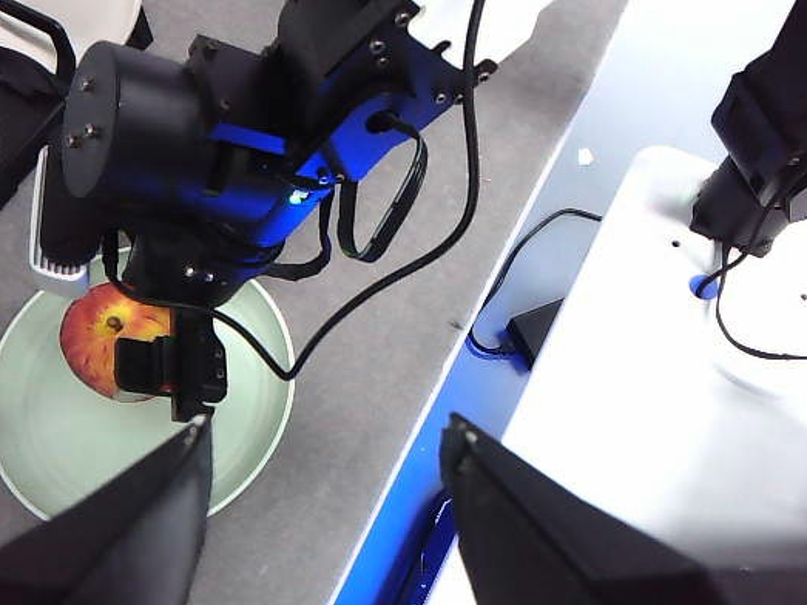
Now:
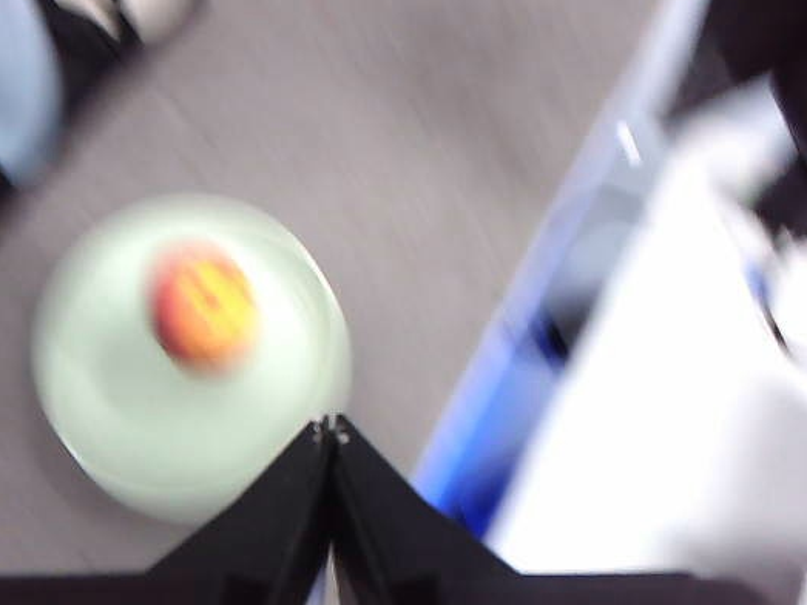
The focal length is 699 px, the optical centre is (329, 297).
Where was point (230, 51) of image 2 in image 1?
hidden
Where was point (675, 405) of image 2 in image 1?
[623, 406]
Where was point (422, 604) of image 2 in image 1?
on the gripper
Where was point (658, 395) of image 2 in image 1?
[606, 398]
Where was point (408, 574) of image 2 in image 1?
on the gripper
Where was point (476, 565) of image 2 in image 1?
on the gripper
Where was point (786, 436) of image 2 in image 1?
[732, 430]
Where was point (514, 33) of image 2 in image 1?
hidden
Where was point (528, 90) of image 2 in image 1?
hidden
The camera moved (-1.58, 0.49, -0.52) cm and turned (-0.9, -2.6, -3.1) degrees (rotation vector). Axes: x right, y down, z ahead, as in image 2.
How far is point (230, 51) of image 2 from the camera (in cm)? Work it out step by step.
In image 1: hidden, so can't triangulate
Estimated depth ~ 60.4 cm
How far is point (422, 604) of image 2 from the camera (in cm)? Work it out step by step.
In image 1: it moves with the camera, so can't triangulate
Estimated depth ~ 6.2 cm
